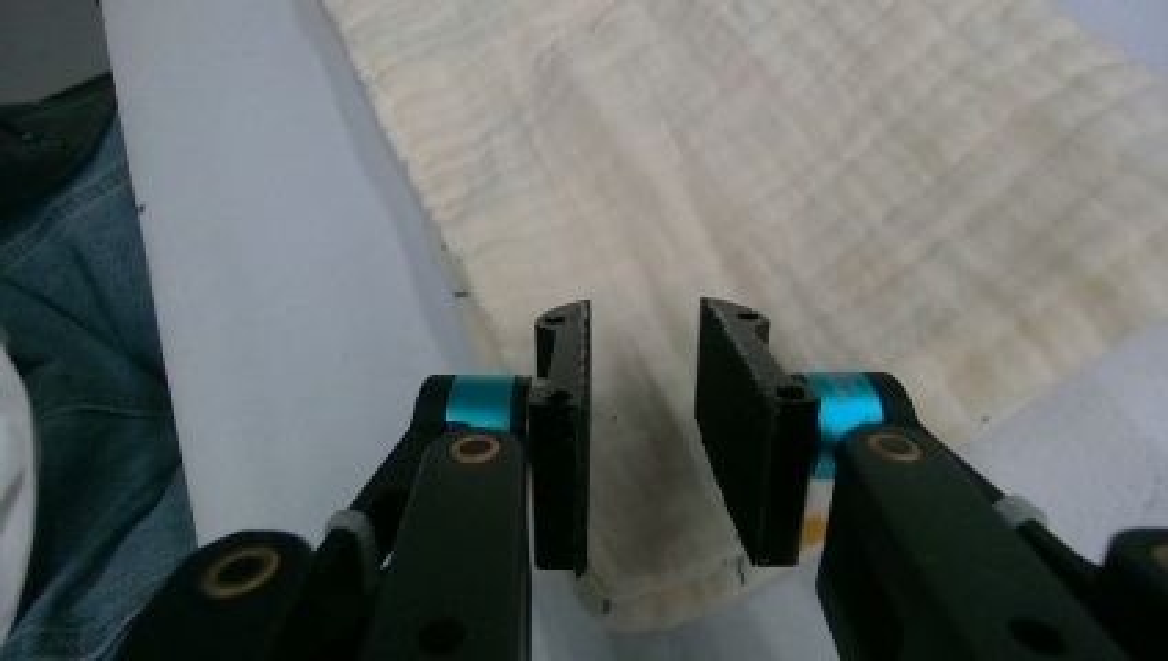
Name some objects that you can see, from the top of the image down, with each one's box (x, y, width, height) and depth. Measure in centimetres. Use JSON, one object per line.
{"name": "cream cloth", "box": [325, 0, 843, 628], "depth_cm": 10.9}
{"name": "blue denim jeans", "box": [0, 118, 196, 543], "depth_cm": 23.1}

